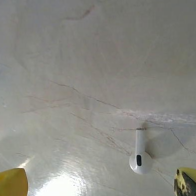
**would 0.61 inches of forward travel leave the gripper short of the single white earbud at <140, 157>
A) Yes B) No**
A) Yes

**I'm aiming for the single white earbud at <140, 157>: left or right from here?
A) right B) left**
A) right

